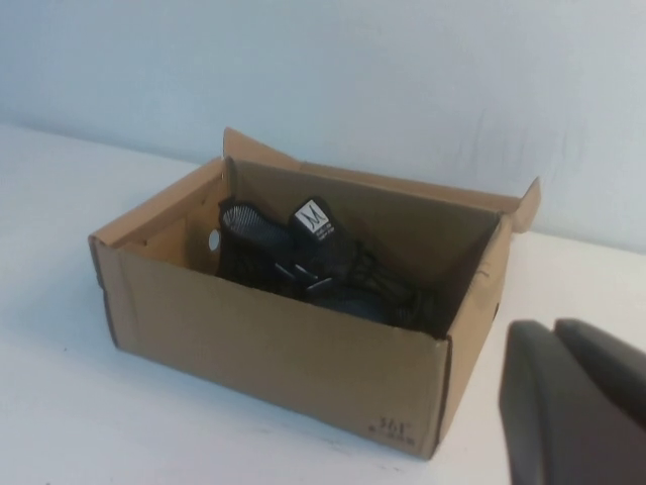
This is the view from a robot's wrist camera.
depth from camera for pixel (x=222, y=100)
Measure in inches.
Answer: 35.3 inches
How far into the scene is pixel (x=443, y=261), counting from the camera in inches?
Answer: 24.3 inches
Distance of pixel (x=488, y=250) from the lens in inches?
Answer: 19.9 inches
